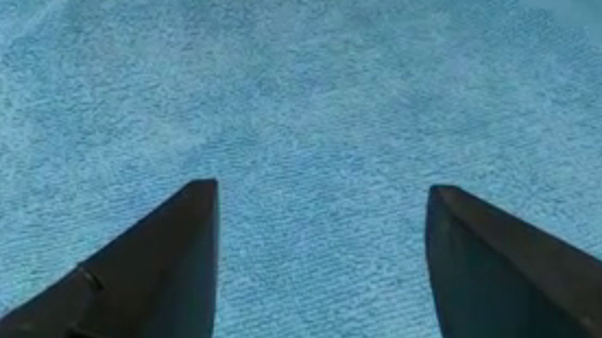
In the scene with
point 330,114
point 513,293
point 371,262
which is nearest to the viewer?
point 513,293

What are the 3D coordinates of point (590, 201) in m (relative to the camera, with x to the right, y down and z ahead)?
(0.099, 0.011, 0.253)

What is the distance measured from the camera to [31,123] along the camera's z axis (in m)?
0.263

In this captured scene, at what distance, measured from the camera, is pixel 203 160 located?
0.257 meters

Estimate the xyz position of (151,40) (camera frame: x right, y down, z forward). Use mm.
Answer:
(-63, -54, 292)

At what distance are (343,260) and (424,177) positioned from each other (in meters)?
0.045

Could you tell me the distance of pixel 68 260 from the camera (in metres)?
0.231

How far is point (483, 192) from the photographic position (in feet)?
0.831

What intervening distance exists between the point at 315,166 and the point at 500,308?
0.576 feet

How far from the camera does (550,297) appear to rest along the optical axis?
72 mm

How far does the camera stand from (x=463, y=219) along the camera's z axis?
0.302 feet

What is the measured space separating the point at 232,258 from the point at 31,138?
0.091 meters

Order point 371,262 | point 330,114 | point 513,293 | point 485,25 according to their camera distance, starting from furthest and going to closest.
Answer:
point 485,25
point 330,114
point 371,262
point 513,293

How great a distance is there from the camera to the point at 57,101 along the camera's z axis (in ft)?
0.888

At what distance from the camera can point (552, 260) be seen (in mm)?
81

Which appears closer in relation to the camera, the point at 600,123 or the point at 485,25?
the point at 600,123

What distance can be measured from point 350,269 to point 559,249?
15.3cm

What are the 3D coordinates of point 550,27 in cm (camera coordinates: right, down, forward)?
(10.6, -6.1, 30.4)

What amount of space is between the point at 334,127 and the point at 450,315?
174 mm

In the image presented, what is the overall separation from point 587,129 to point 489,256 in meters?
0.208

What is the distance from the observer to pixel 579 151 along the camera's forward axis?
0.871 feet

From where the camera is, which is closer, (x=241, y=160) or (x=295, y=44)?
(x=241, y=160)

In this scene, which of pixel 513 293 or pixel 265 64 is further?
pixel 265 64
